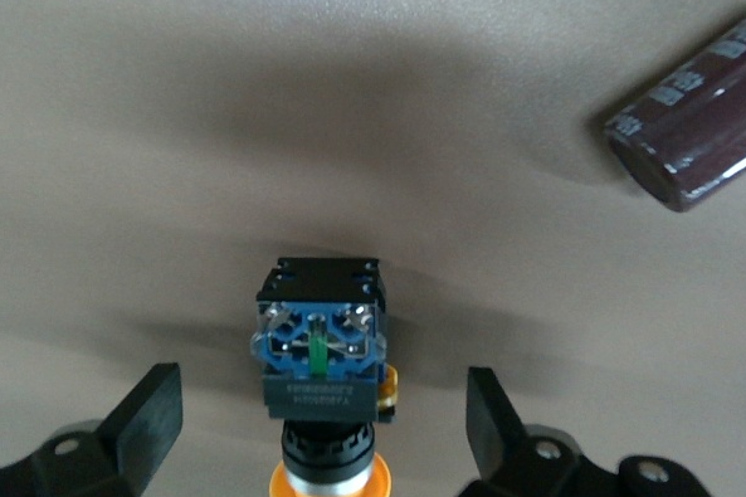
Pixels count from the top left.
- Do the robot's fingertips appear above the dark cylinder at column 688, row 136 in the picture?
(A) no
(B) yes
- A
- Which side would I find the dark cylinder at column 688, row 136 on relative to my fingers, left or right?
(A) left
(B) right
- B
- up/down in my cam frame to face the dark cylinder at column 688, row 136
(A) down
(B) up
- B
